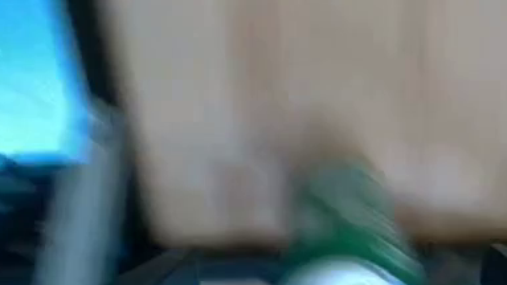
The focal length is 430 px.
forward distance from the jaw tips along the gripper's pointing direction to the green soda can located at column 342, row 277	6.0 cm
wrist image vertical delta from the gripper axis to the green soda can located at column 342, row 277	down 4.1 cm
